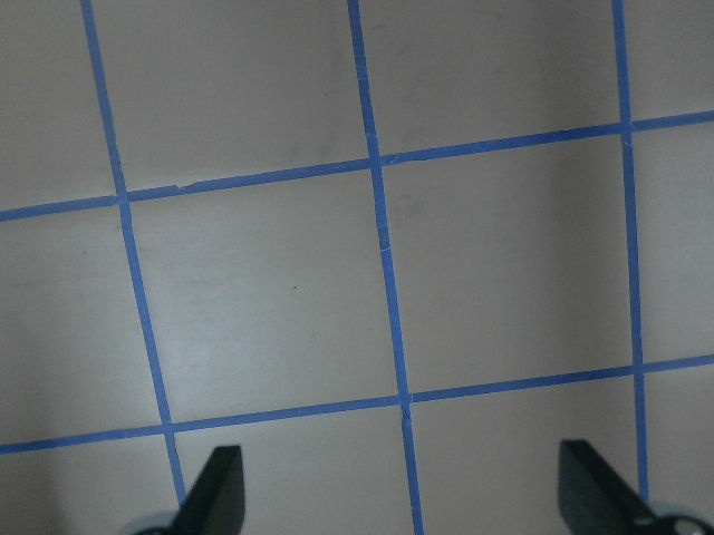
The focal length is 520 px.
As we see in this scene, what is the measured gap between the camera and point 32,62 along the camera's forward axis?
479mm

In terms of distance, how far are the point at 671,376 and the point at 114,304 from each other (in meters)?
0.562

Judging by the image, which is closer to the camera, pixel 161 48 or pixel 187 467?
pixel 161 48

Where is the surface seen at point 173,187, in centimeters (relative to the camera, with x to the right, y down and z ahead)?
(-17.8, -7.6, 49.6)

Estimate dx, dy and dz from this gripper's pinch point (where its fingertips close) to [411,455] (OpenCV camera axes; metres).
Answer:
(0.042, 0.137, 0.376)

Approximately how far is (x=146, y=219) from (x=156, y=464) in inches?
10.08

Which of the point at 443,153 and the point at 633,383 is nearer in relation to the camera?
the point at 443,153

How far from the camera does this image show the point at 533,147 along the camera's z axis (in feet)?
1.598

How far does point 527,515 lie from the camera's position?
21.50 inches

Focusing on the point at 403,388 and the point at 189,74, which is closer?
the point at 189,74

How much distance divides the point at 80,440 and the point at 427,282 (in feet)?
1.294

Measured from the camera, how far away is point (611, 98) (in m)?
0.480

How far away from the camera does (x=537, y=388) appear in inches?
20.63

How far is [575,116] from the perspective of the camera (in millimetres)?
482

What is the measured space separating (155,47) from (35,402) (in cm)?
37.7

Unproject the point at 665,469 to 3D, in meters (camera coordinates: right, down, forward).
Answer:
(0.318, 0.210, 0.536)

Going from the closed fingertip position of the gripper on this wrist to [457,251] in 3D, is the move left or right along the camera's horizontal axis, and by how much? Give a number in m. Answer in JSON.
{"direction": "right", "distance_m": 0.084}

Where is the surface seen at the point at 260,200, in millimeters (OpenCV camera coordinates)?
(-95, -65, 497)

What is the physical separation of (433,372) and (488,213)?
0.167m

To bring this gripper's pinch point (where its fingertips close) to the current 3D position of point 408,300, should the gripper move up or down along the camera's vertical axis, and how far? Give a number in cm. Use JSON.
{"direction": "up", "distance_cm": 2.5}

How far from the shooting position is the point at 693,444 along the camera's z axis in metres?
0.532

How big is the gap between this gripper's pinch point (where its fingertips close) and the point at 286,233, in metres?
0.363

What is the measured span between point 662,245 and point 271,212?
37.8cm

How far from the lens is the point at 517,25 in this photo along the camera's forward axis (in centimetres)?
47.0

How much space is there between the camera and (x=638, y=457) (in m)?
0.535
